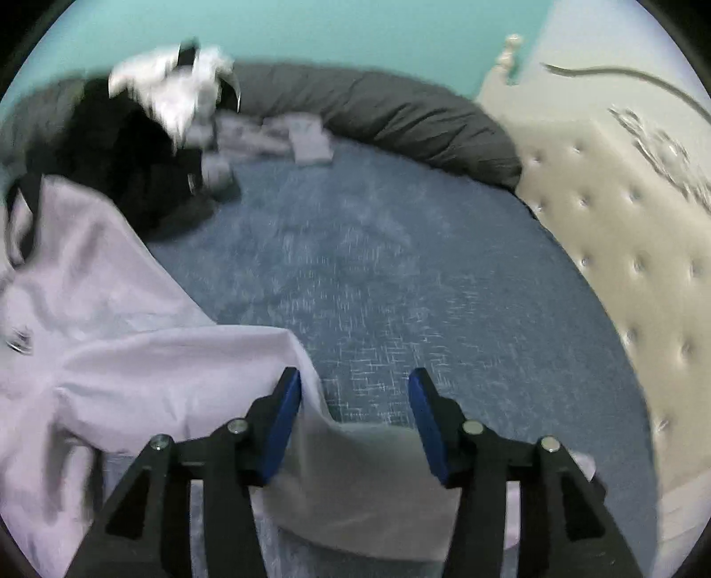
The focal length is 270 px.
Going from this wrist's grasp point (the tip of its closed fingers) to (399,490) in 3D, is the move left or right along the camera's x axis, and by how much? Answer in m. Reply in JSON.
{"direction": "right", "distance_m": 0.027}

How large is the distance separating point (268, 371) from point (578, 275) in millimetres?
607

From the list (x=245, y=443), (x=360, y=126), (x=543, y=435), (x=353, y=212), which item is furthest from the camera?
(x=360, y=126)

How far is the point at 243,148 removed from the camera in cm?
40.1

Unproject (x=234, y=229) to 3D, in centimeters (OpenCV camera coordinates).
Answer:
(-14.4, -9.0, 29.8)

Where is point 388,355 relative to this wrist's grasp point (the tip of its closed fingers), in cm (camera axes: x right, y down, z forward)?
(3.0, 1.1, 11.9)

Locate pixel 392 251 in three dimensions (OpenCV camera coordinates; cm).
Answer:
(4.9, -6.8, 34.7)

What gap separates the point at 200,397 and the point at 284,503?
0.266ft

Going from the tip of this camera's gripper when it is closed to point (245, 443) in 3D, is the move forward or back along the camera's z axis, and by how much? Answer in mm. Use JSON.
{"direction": "back", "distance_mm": 58}

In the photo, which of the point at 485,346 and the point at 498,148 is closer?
the point at 485,346

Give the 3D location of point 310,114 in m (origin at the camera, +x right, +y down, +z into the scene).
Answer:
(-0.091, -0.399, 0.467)

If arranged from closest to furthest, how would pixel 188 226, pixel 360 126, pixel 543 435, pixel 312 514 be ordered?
pixel 312 514, pixel 543 435, pixel 188 226, pixel 360 126

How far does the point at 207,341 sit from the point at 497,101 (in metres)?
1.028

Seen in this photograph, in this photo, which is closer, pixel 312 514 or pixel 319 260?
pixel 312 514

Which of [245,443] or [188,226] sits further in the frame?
[188,226]

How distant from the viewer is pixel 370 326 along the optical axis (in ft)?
0.866

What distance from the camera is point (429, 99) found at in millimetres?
478

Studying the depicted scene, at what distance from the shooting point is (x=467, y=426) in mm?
76

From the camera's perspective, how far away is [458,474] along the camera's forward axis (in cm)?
6.4

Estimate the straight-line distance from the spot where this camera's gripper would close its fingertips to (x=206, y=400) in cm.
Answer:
9.3

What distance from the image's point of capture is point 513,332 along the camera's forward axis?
12.08 inches

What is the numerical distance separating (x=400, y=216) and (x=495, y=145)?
380 millimetres

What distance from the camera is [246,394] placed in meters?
0.143

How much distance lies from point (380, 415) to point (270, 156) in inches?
18.01

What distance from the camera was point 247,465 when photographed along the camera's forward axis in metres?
0.063

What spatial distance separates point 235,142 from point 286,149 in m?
0.097

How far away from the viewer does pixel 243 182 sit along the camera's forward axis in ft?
1.194
